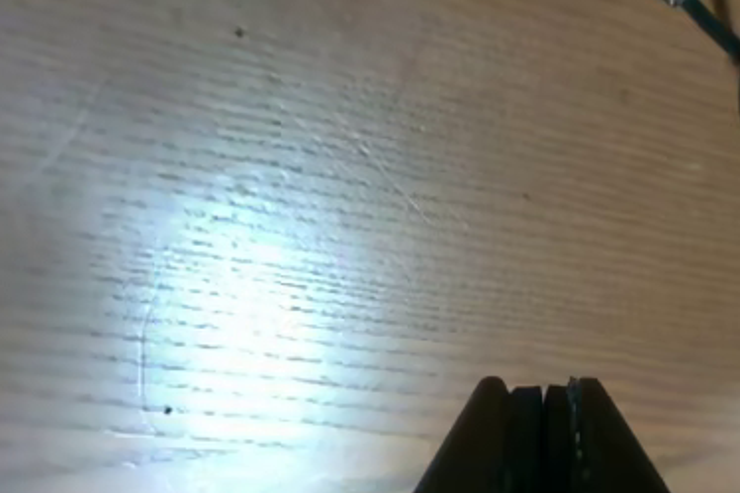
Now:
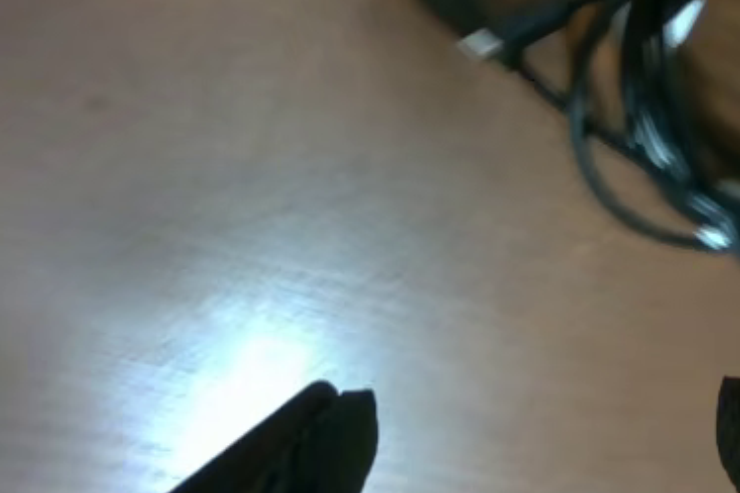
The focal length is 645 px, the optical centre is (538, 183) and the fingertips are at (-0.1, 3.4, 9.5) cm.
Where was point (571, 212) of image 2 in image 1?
[685, 134]
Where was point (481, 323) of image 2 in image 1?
[600, 236]
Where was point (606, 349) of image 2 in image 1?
[707, 255]
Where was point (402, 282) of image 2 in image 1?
[528, 201]
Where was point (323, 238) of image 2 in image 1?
[457, 164]
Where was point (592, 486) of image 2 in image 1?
[678, 368]
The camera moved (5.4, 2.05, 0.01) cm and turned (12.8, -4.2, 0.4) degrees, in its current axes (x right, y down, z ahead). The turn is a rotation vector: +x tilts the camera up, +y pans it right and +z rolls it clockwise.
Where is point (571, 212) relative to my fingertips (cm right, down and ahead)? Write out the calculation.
In image 1: (685, 134)
Lens distortion: small
Corrected for the turn = (685, 134) rotated by (-12.8, 4.2, -0.4) degrees = (737, 278)
Parallax in x = 737 - 571 = 166 px
Pixels from centre = 737 - 538 = 199 px
Depth = (focal length * move right - pixels from centre * move ahead) / parallax = (645 * 5.4 - 199 * 0.01) / 166 = (3483 - 1.99) / 166 = 3481.01 / 166 = 21.0 cm
Right of the camera = (x - centre x) * depth / focal length = (571 - 538) * 21.0 / 645 = 1.1 cm
Down from the camera = (y - centre y) * depth / focal length = (212 - 183) * 21.0 / 645 = 0.9 cm
From the fingertips = (right, down, depth) - fingertips = (1.1, 0.9, 21.0) - (-0.1, 3.4, 9.5) = (1.2, -2.5, 11.5) cm
Between the fingers? no
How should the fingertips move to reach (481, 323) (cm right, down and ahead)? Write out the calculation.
In image 1: (600, 236)
Lens distortion: small
Corrected for the turn = (600, 236) rotated by (-12.8, 4.2, -0.4) degrees = (653, 387)
Parallax in x = 653 - 481 = 172 px
Pixels from centre = 653 - 538 = 115 px
Depth = (focal length * move right - pixels from centre * move ahead) / parallax = (645 * 5.4 - 115 * 0.01) / 172 = (3483 - 1.15) / 172 = 3481.85 / 172 = 20.2 cm
Right of the camera = (x - centre x) * depth / focal length = (481 - 538) * 20.2 / 645 = -1.8 cm
Down from the camera = (y - centre y) * depth / focal length = (323 - 183) * 20.2 / 645 = 4.4 cm
From the fingertips = (right, down, depth) - fingertips = (-1.8, 4.4, 20.2) - (-0.1, 3.4, 9.5) = (-1.7, 1.0, 10.7) cm
Between the fingers? no
